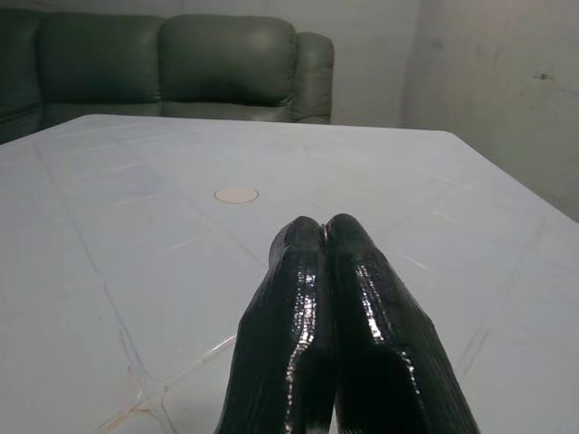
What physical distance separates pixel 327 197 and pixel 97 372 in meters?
0.297

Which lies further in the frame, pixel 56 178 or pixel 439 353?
pixel 56 178

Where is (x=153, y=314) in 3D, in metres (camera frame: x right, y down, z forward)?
(-0.089, 0.065, 0.242)

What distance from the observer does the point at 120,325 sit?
9.14 inches

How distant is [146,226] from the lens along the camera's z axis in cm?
35.1

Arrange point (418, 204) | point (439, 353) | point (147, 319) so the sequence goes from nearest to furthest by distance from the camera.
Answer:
point (439, 353)
point (147, 319)
point (418, 204)

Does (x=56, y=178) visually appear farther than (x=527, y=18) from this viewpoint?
No

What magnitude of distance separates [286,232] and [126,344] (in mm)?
172

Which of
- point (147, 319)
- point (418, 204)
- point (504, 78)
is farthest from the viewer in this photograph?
point (504, 78)

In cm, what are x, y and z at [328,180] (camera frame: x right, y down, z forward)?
(5.2, -4.6, 48.9)

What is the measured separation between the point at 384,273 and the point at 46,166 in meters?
0.548

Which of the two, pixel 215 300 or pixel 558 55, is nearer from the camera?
pixel 215 300

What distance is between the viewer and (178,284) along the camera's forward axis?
27.3cm

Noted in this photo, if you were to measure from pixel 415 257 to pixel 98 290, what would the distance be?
0.254 meters

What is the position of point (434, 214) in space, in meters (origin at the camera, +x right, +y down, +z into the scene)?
(0.159, 0.000, 0.404)

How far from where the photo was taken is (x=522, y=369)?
21.2 cm

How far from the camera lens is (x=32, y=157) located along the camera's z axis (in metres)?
0.525

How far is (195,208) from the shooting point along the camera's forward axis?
394mm

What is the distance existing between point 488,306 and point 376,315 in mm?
244

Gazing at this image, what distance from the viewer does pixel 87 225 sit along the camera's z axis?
348mm

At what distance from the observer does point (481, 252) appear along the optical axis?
33.3cm

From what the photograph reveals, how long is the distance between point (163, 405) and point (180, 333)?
0.165 ft

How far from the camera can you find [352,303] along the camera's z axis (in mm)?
66
